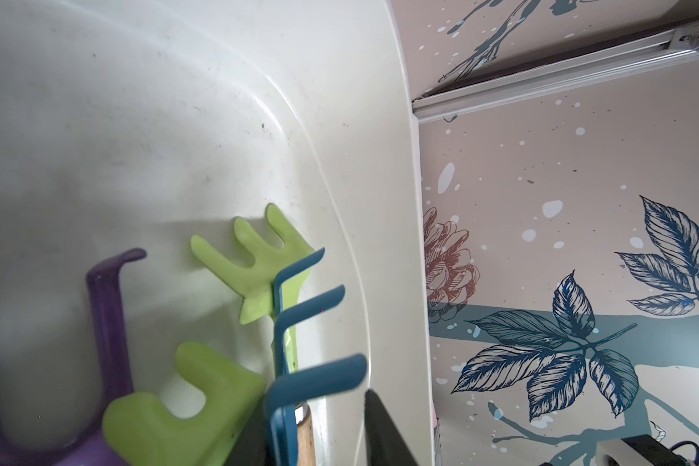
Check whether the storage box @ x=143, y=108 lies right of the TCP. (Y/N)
N
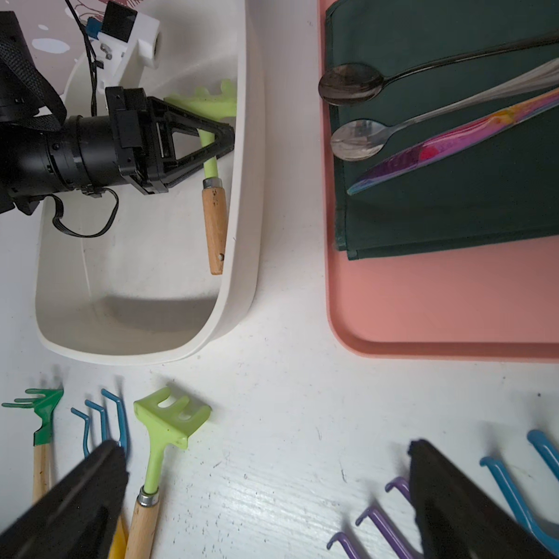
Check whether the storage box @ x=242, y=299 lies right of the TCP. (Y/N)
N
